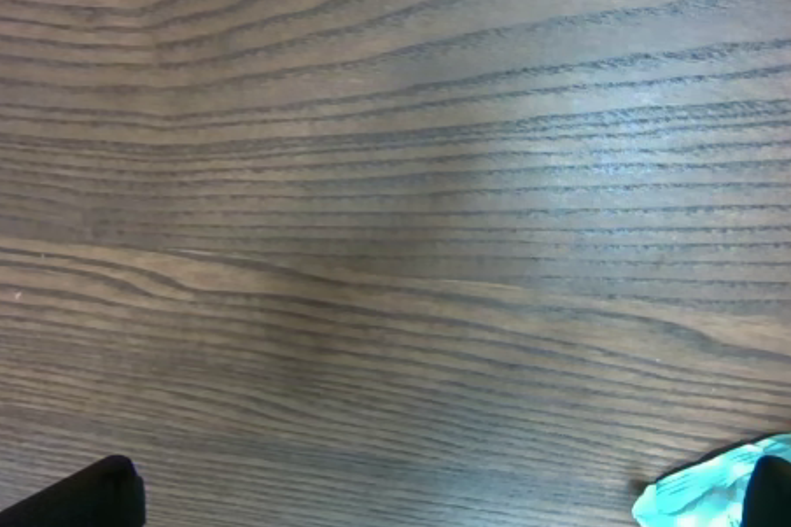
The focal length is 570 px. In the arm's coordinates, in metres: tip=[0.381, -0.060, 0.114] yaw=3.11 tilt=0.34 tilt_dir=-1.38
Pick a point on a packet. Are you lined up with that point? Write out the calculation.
Packet: at (686, 512)
Where the gripper would land: (456, 339)
Offset right in the image: about 0.086 m
Offset up in the image: about -0.060 m
Image right, in the arm's axes = (cos(yaw), sin(yaw)) = (cos(3.11), sin(3.11)) = (-1.000, 0.032)
Image up, in the arm's axes = (-sin(yaw), cos(yaw)) = (-0.032, -1.000)
Move = offset right * image right + offset up * image up = 0.086 * (-1.000, 0.032) + (-0.060) * (-0.032, -1.000) = (-0.084, 0.063) m
New position = tip + move = (0.381, -0.060) + (-0.084, 0.063) = (0.297, 0.003) m
Length of the move = sqrt((-0.084)^2 + 0.063^2) = 0.105 m
Lined up (within 0.02 m)? 0.105 >= 0.02, so no
